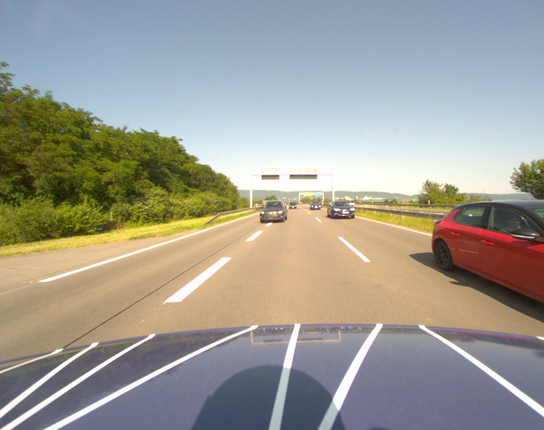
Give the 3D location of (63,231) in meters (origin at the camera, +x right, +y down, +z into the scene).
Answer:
(-13.50, 1.01, 17.62)

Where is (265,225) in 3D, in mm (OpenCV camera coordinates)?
(-350, 726, 16958)

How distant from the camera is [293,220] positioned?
20.8m

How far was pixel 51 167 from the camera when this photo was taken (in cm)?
1931

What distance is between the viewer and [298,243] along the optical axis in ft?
31.2

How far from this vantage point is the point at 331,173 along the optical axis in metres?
44.2

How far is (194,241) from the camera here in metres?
11.5

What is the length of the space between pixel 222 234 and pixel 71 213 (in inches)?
499

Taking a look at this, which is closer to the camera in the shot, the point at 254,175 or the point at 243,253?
the point at 243,253

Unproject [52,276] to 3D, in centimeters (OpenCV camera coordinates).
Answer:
(-555, 154, 696)

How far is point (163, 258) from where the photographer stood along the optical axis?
812 centimetres

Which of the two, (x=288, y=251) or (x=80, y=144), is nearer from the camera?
(x=288, y=251)

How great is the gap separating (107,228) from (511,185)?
3963cm

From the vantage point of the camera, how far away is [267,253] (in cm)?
792

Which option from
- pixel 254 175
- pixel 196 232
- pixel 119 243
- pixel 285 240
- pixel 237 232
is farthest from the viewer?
pixel 254 175

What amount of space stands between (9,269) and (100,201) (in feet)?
56.3

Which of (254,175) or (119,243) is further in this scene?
(254,175)

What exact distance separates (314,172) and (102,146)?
103 ft

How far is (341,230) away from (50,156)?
20.6 m

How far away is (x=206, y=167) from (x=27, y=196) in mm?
25672

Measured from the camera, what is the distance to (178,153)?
38.2 meters

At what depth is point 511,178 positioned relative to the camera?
23327mm

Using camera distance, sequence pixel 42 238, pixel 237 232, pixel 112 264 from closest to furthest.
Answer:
pixel 112 264, pixel 237 232, pixel 42 238
